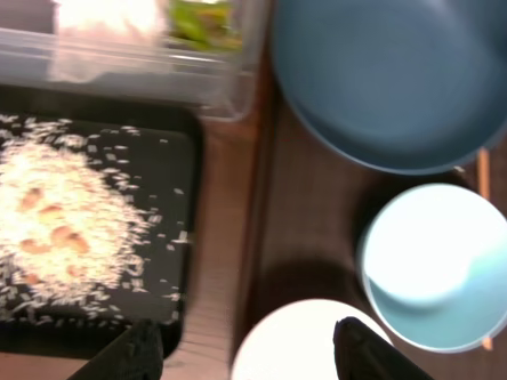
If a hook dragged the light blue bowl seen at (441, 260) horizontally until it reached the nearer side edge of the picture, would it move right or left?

right

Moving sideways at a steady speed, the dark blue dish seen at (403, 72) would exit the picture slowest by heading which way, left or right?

left

